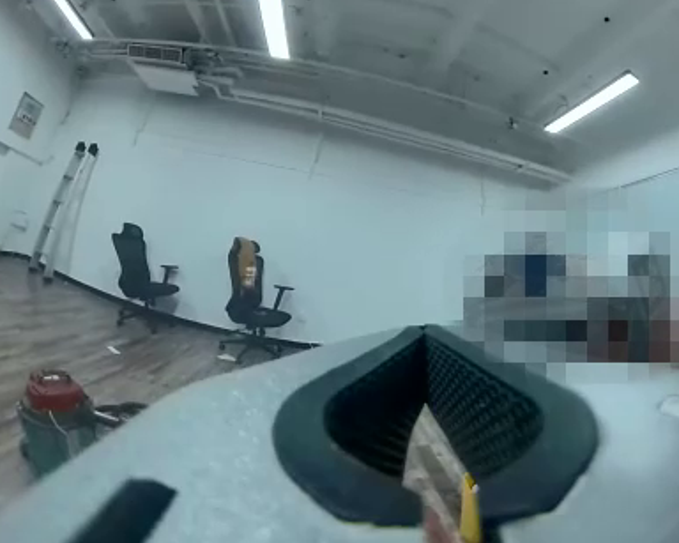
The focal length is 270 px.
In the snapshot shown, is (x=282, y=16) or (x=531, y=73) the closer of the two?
(x=282, y=16)

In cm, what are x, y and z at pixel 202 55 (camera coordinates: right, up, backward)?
(-195.3, 253.1, -266.6)

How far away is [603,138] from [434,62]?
2.871 metres

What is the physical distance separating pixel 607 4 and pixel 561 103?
1.773 m

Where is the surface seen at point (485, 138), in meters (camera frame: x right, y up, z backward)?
(2.110, 1.916, -3.168)

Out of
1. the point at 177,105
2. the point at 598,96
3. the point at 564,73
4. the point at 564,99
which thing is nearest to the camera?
the point at 598,96

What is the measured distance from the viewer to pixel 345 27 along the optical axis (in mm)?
2355

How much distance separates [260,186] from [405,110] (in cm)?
225.1

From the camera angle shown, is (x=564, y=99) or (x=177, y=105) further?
(x=177, y=105)

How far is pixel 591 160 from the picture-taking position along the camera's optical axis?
2.476m

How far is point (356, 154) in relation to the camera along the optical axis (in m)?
3.401

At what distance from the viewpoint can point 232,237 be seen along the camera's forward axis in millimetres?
3421

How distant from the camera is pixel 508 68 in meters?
2.229

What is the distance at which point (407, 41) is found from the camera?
236.5 centimetres

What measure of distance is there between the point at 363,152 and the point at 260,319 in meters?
2.419

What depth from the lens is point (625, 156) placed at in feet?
6.279

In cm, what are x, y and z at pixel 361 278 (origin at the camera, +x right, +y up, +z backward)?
(27.4, -9.4, -346.1)

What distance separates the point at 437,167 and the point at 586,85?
2.493 metres

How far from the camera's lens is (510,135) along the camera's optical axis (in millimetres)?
3155

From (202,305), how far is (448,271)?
10.493ft

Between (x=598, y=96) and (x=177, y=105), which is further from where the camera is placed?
(x=177, y=105)

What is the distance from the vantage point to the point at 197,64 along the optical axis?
270.9cm

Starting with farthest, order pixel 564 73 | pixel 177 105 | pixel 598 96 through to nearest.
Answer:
1. pixel 177 105
2. pixel 564 73
3. pixel 598 96
